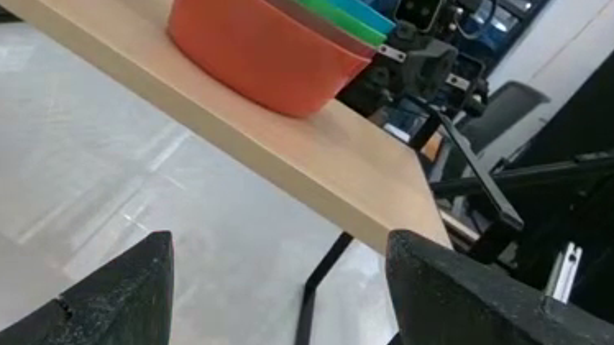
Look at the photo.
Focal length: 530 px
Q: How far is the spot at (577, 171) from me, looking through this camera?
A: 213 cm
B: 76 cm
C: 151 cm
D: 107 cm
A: B
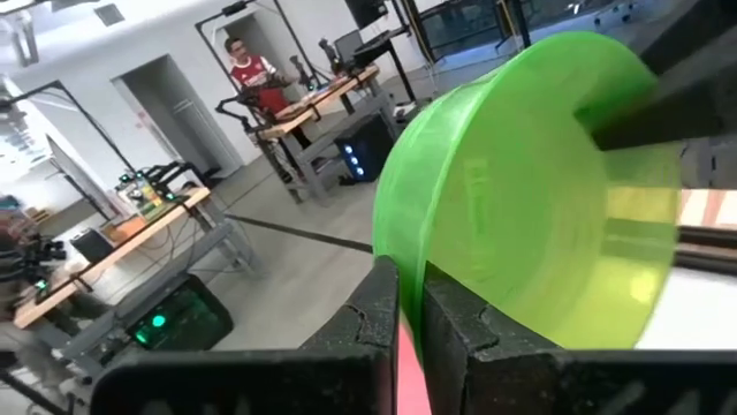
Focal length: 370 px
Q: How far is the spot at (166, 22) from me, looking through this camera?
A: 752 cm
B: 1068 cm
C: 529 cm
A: C
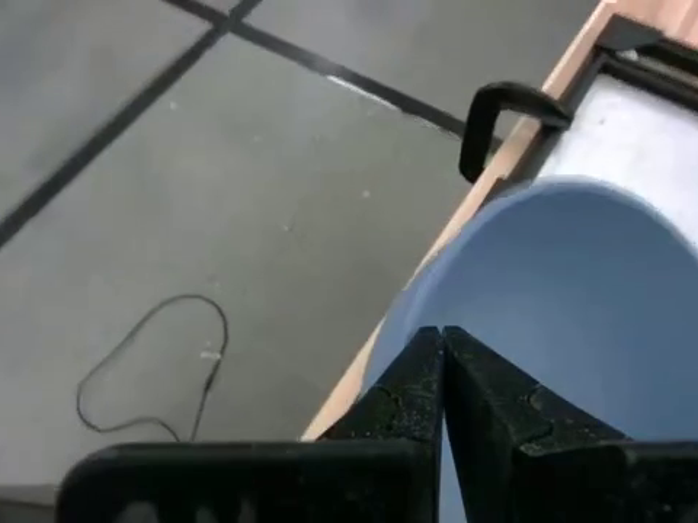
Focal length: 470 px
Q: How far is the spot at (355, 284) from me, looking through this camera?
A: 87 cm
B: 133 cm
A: B
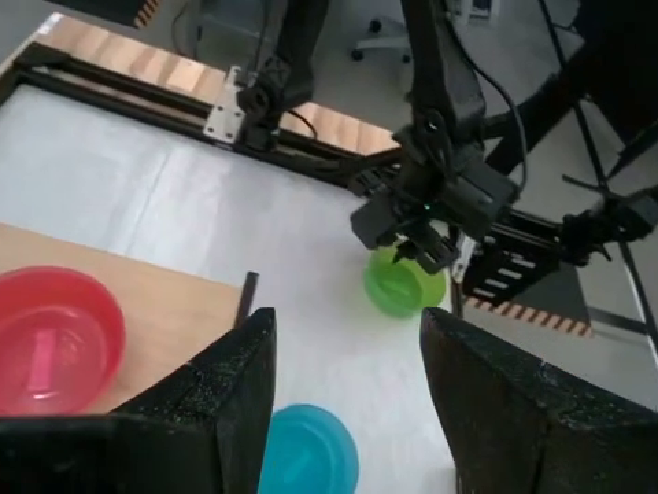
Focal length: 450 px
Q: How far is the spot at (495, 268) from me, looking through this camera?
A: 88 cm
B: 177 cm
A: A
